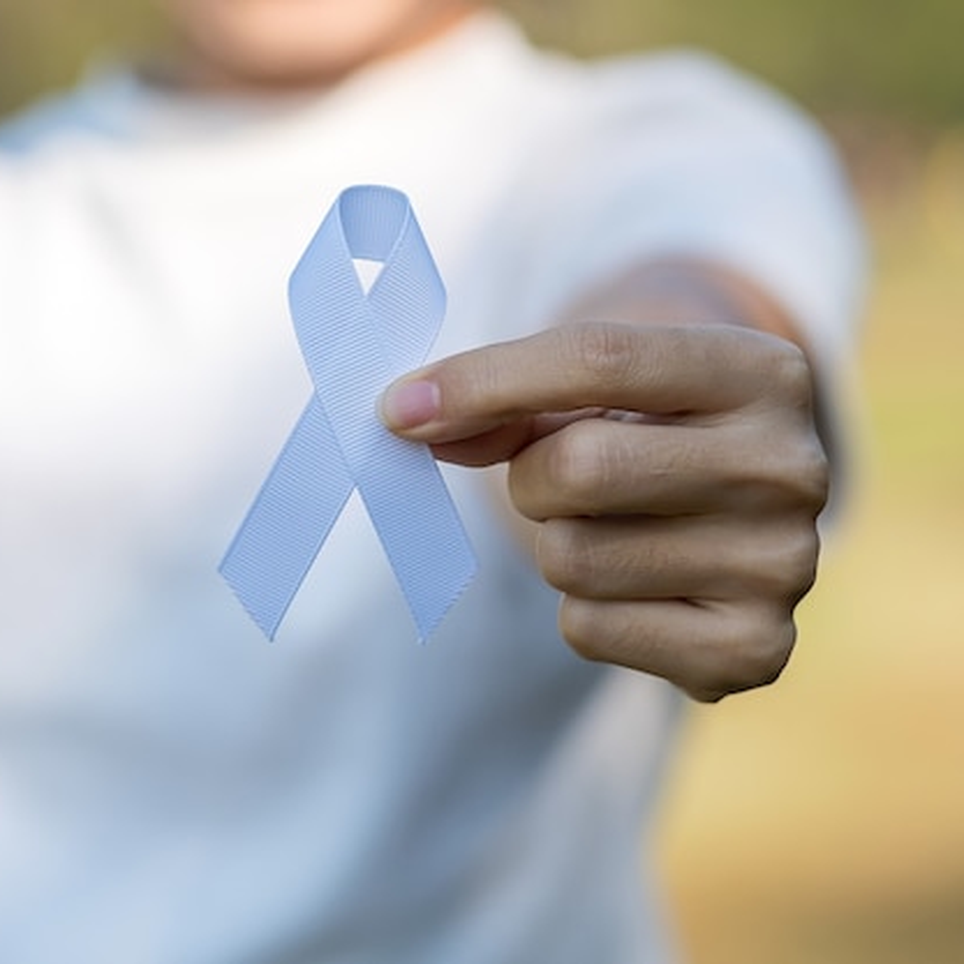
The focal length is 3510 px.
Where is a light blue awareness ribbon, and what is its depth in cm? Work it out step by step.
Location: (354, 426)
Opposite edges: (276, 634), (373, 190)
Apparent size = sqrt((373 - 276)**2 + (634 - 190)**2) = 454 px
Physical size ~ 8.9 cm
Distance = focal length * physical size / apparent size = 3510 * 8.9 / 454 = 68.8 cm
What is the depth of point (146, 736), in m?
0.959
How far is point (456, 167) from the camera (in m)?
0.981
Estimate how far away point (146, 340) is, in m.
0.987
